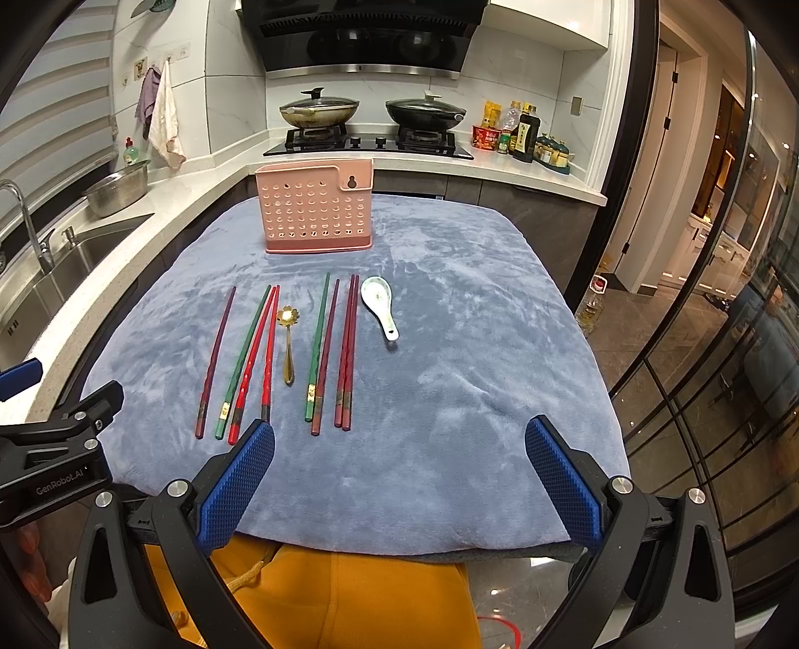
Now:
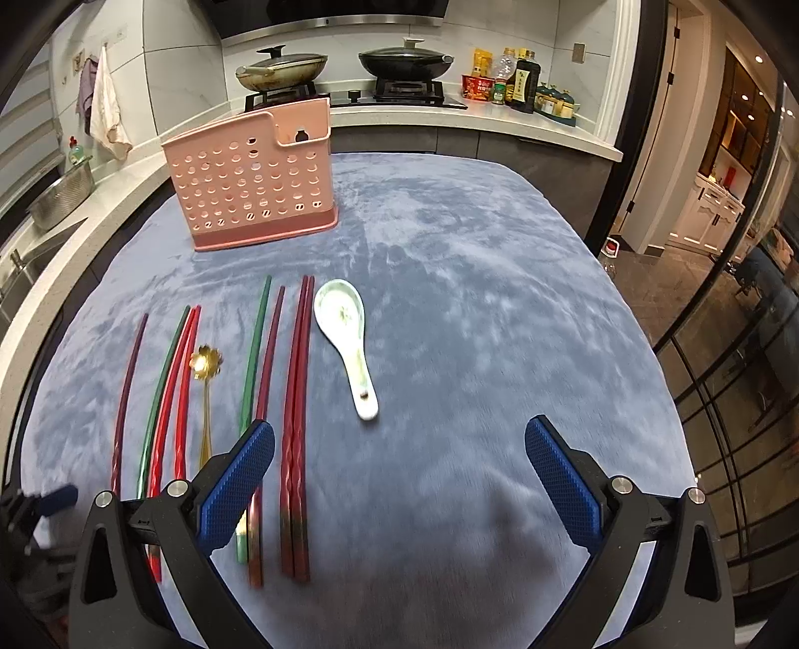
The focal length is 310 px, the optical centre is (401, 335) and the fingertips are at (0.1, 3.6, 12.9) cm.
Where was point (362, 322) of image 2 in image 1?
[389, 300]
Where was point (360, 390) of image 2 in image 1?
[388, 329]
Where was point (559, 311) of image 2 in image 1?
[512, 305]
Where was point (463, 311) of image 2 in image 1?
[450, 300]
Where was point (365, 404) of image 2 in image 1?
[391, 335]
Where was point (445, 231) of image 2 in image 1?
[443, 256]
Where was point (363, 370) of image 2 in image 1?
[390, 321]
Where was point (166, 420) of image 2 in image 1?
[257, 347]
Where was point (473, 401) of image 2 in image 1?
[451, 343]
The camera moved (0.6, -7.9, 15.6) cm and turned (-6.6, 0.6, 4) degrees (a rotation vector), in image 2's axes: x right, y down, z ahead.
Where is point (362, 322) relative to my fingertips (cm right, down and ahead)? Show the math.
In image 1: (389, 300)
Lens distortion: small
Without the rotation = (389, 300) rotated by (6.6, -0.6, -4) degrees = (382, 264)
Parallax in y = 264 - 322 = -58 px
Pixels from centre = 264 - 335 = -71 px
Depth = (focal length * move down - pixels from centre * move ahead) / parallax = (310 * (-7.9) - (-71) * 15.6) / (-58) = (-2449 - (-1107.6)) / (-58) = -1341.4 / (-58) = 23.1 cm
Right of the camera = (x - centre x) * depth / focal length = (362 - 401) * 23.1 / 310 = -2.9 cm
Down from the camera = (y - centre y) * depth / focal length = (322 - 335) * 23.1 / 310 = -1.0 cm
From the fingertips = (right, down, depth) - fingertips = (-2.9, -1.0, 23.1) - (0.1, 3.6, 12.9) = (-3.0, -4.6, 10.2) cm
Would closing now pinch that exact spot? no
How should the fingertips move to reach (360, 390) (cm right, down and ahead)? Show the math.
In image 1: (388, 329)
Lens distortion: small
Without the rotation = (388, 329) rotated by (6.6, -0.6, -4) degrees = (383, 294)
Parallax in y = 294 - 390 = -96 px
Pixels from centre = 294 - 335 = -41 px
Depth = (focal length * move down - pixels from centre * move ahead) / parallax = (310 * (-7.9) - (-41) * 15.6) / (-96) = (-2449 - (-639.6)) / (-96) = -1809.4 / (-96) = 18.8 cm
Right of the camera = (x - centre x) * depth / focal length = (360 - 401) * 18.8 / 310 = -2.5 cm
Down from the camera = (y - centre y) * depth / focal length = (390 - 335) * 18.8 / 310 = 3.3 cm
From the fingertips = (right, down, depth) - fingertips = (-2.5, 3.3, 18.8) - (0.1, 3.6, 12.9) = (-2.6, -0.3, 5.9) cm
Would closing now pinch that exact spot? no
